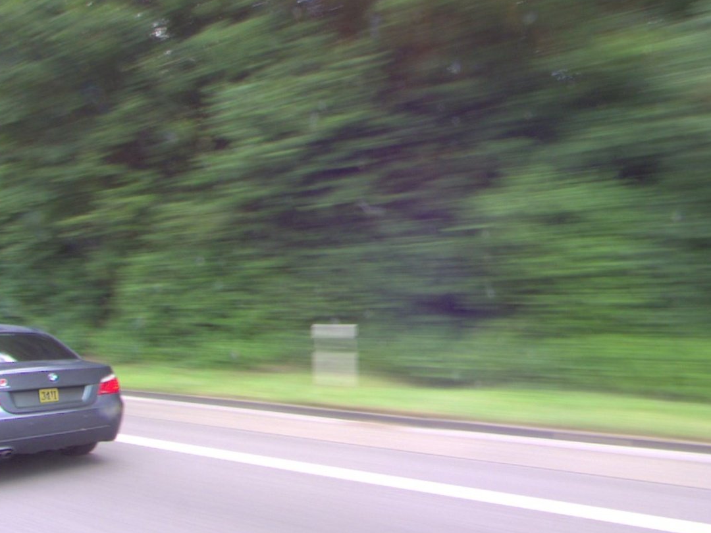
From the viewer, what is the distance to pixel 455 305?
1358 cm

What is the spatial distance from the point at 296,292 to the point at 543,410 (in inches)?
318

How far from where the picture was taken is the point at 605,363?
399 inches

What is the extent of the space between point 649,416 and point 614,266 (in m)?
3.34

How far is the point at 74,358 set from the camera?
6.78m

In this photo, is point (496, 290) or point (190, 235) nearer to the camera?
point (496, 290)

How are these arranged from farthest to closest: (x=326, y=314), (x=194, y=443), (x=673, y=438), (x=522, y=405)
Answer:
(x=326, y=314) > (x=522, y=405) > (x=194, y=443) > (x=673, y=438)

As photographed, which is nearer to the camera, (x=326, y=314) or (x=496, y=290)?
(x=496, y=290)

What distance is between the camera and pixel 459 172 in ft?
48.9

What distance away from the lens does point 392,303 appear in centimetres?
1367

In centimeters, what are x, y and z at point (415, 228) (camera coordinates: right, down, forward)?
(139, -81, 1461)

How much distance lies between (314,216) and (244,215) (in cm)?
250

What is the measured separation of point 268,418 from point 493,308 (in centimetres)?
492

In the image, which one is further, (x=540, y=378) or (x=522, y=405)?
(x=540, y=378)

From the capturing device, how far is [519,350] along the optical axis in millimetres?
10886

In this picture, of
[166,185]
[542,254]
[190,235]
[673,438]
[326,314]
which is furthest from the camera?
[166,185]

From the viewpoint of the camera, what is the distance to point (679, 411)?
802 cm

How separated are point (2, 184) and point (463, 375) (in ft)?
63.1

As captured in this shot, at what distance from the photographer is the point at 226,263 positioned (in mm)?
16954

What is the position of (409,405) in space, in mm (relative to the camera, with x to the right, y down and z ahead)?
(820, 2012, 9587)

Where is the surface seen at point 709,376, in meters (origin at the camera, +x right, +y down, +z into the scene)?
(5.18, 1.53, 8.86)

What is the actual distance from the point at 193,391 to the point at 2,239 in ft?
44.7

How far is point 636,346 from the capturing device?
31.9 feet
